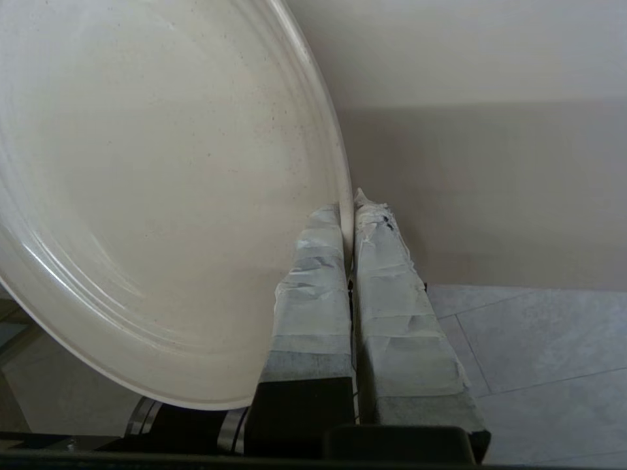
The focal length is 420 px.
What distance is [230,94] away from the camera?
0.510 ft

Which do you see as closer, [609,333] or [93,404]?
[609,333]

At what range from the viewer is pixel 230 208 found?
18.0cm

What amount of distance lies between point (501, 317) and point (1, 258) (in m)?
1.280

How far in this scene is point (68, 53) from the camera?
17.3 cm

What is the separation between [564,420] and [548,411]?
6.2cm

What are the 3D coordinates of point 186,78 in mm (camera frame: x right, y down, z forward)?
(-49, -60, 161)

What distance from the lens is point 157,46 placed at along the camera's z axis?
158 millimetres

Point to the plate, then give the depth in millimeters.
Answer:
[122, 195], 200 millimeters

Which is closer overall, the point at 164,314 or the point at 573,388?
the point at 164,314

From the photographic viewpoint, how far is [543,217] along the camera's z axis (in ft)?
0.656

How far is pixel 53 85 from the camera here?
0.598 feet

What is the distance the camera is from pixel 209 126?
16.7cm

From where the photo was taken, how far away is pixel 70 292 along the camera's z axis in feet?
0.717

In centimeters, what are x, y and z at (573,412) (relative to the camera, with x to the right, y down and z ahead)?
(83.5, 57.3, 134.1)

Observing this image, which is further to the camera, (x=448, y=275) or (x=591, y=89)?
(x=448, y=275)

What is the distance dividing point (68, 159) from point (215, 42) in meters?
0.103

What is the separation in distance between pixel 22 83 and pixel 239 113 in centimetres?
10.5
